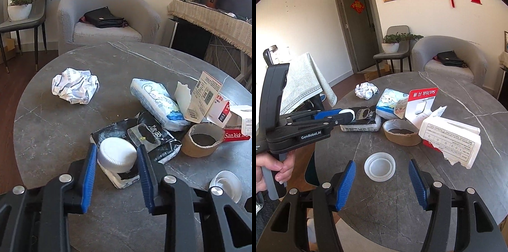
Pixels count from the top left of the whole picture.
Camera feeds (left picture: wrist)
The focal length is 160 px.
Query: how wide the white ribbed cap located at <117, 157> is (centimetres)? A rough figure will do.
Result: 3 centimetres
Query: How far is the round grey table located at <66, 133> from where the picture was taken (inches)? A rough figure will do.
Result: 6 inches
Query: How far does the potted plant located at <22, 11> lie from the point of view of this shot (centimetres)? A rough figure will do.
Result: 96 centimetres
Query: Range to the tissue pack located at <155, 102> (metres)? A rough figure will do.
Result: 0.16 metres
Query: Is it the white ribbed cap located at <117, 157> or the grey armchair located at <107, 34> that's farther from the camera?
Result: the grey armchair
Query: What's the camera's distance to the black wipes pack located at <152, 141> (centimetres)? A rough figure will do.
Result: 14 centimetres
